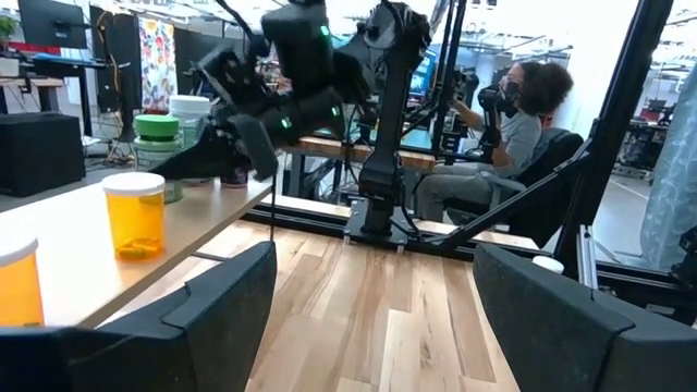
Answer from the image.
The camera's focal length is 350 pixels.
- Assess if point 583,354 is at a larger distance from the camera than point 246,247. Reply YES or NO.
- NO
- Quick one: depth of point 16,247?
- It's about 6.3 in away.
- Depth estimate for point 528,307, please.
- It's about 3.1 in away.
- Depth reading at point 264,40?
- 13.5 in, roughly.
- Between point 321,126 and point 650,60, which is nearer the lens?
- Point 321,126 is in front.
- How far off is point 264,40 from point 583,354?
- Approximately 14.0 in.
